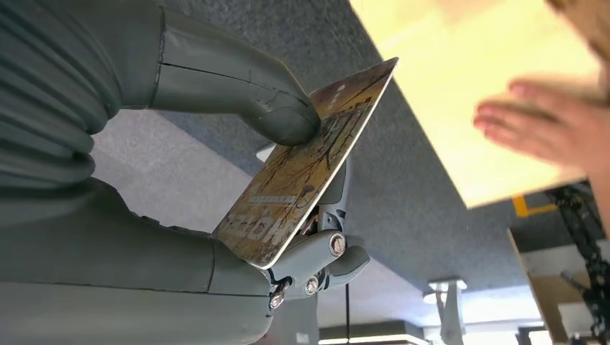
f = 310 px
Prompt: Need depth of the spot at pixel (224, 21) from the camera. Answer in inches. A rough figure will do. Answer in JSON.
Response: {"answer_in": 44}

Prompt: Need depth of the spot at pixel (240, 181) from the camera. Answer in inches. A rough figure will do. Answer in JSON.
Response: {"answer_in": 77}

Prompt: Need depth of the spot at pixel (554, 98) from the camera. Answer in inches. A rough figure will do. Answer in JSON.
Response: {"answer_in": 12}

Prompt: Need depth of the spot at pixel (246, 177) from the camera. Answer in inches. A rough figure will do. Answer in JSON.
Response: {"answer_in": 75}

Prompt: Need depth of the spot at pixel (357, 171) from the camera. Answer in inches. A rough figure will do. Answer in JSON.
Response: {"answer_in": 68}

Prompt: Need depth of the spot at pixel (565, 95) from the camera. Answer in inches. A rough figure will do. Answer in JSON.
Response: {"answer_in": 13}

